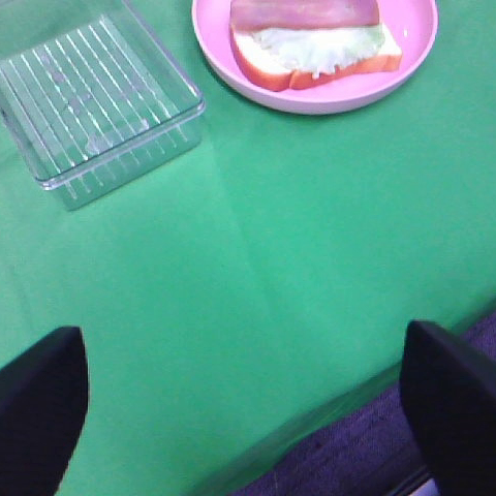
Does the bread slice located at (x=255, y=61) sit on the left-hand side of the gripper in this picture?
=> no
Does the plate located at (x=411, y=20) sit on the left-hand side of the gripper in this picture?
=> no
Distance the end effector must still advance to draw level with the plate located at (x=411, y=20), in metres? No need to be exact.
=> 0.38
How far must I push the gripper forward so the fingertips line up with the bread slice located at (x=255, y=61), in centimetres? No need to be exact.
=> 34
